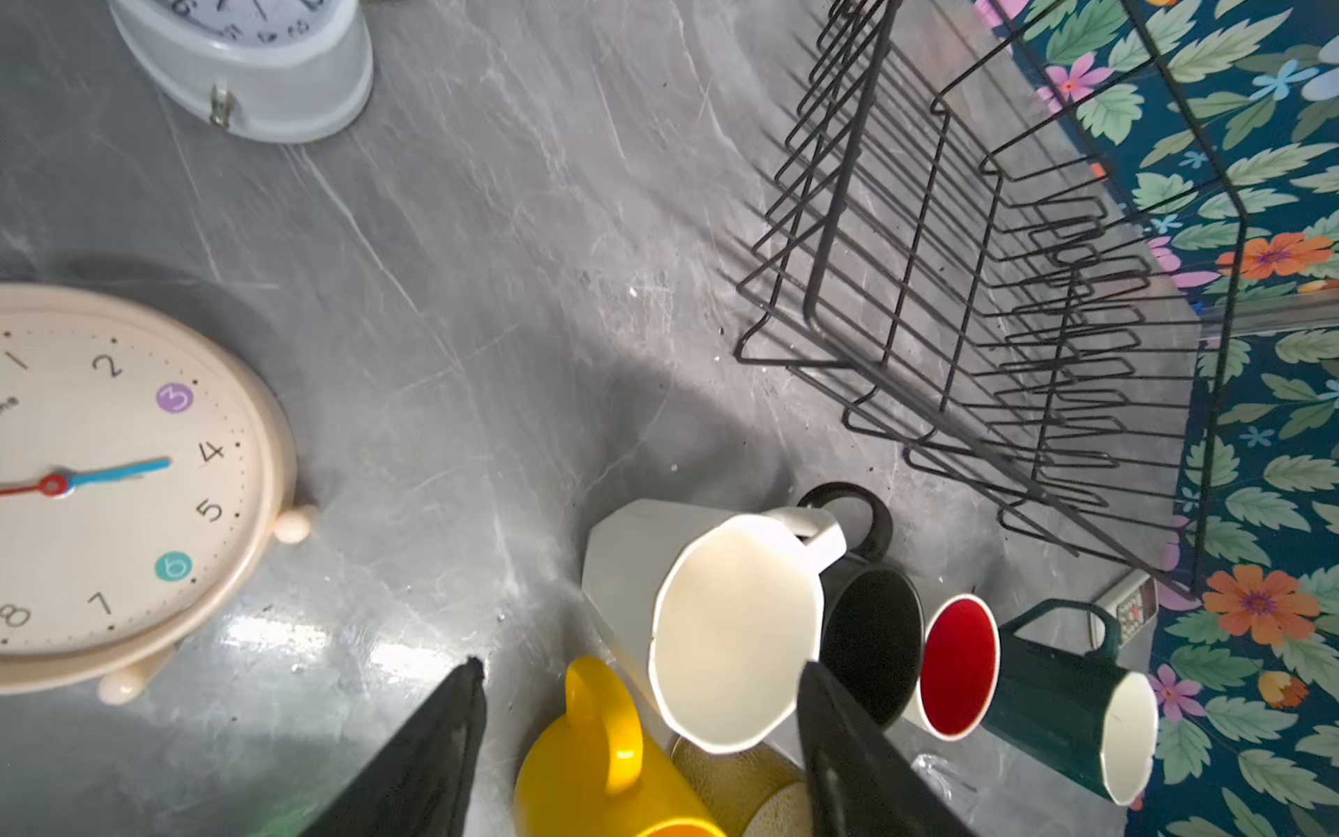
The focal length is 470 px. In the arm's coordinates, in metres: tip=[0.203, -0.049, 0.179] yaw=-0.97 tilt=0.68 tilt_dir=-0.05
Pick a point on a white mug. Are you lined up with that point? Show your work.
White mug: at (731, 630)
Spot straight below the gripper: (494, 544)
Error right in the image ≈ 0.098 m
Error up in the image ≈ -0.034 m
Image right, in the arm's axes = (cos(yaw), sin(yaw)) = (cos(-0.97), sin(-0.97)) = (0.565, -0.825)
Image up, in the arm's axes = (-sin(yaw), cos(yaw)) = (0.825, 0.565)
Move = error right × image right + error up × image up = 0.098 × (0.565, -0.825) + (-0.034) × (0.825, 0.565) = (0.027, -0.100) m
Goal = tip + move = (0.203, -0.049) + (0.027, -0.100) = (0.230, -0.149) m
Length of the move = √(0.027² + (-0.100)²) = 0.104 m
Lined up (within 0.02 m)? 0.104 ≥ 0.02, so no
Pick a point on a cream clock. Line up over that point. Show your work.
Cream clock: at (123, 478)
Spot straight below the gripper: (494, 544)
Error right in the image ≈ -0.133 m
Error up in the image ≈ 0.038 m
Image right, in the arm's axes = (cos(yaw), sin(yaw)) = (cos(-0.97), sin(-0.97)) = (0.565, -0.825)
Image up, in the arm's axes = (-sin(yaw), cos(yaw)) = (0.825, 0.565)
Move = error right × image right + error up × image up = -0.133 × (0.565, -0.825) + 0.038 × (0.825, 0.565) = (-0.044, 0.131) m
Goal = tip + move = (0.203, -0.049) + (-0.044, 0.131) = (0.159, 0.082) m
Length of the move = √((-0.044)² + 0.131²) = 0.138 m
Lined up before moving (within 0.02 m)? 0.138 ≥ 0.02, so no
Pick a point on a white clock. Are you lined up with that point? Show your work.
White clock: at (246, 65)
Spot straight below the gripper: (494, 544)
Error right in the image ≈ -0.096 m
Error up in the image ≈ 0.176 m
Image right, in the arm's axes = (cos(yaw), sin(yaw)) = (cos(-0.97), sin(-0.97)) = (0.565, -0.825)
Image up, in the arm's axes = (-sin(yaw), cos(yaw)) = (0.825, 0.565)
Move = error right × image right + error up × image up = -0.096 × (0.565, -0.825) + 0.176 × (0.825, 0.565) = (0.091, 0.179) m
Goal = tip + move = (0.203, -0.049) + (0.091, 0.179) = (0.294, 0.130) m
Length of the move = √(0.091² + 0.179²) = 0.201 m
Lined up (within 0.02 m)? 0.201 ≥ 0.02, so no
